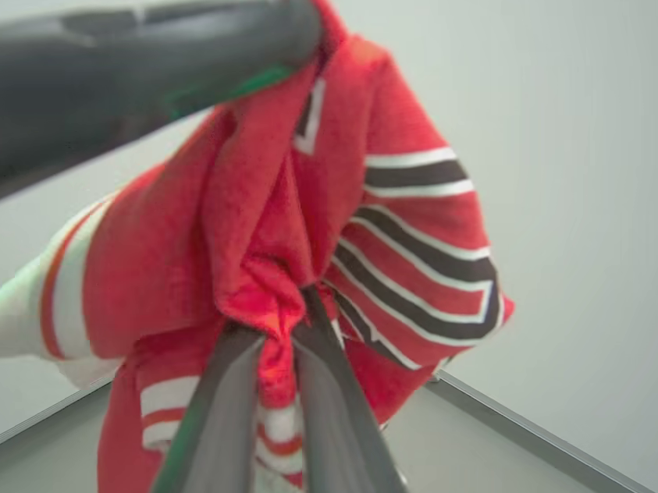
### Depth to pixel column 490, row 437, please. Use mm.
~727 millimeters.

### camera to pixel column 534, row 483 distance pls
Use mm.
~662 millimeters.

### Find the real distance, not the image one, between pixel column 620, row 256 and pixel column 638, row 331. Use mm.
~100 millimeters.

### Determine whether pixel column 640, row 272 is located at a distance greater than 1000 millimeters from the camera.
No.

### Between pixel column 621, row 8 and pixel column 638, row 331, which is nearer the lens?
Pixel column 621, row 8.

